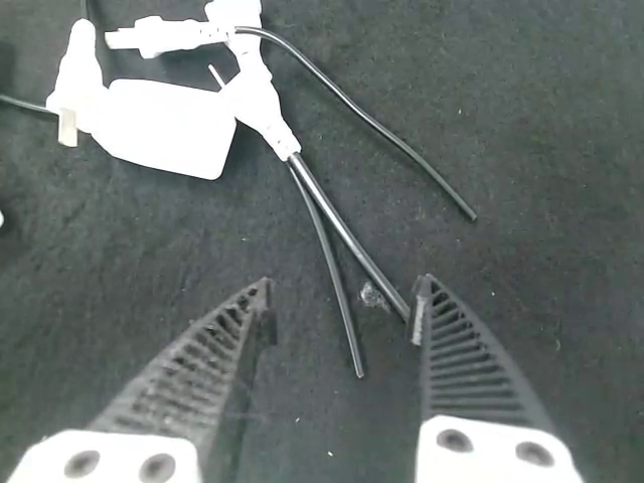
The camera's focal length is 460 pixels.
The camera is separated from the spot at pixel (554, 363) by 17.4 cm.
The nearer to the camera, of the spot at pixel (386, 449) and the spot at pixel (281, 189), is the spot at pixel (386, 449).
The direct distance between the spot at pixel (281, 189) and the spot at pixel (131, 140) works out to 6.0 cm.
The photo places the spot at pixel (292, 49) at a depth of 19.5 cm.
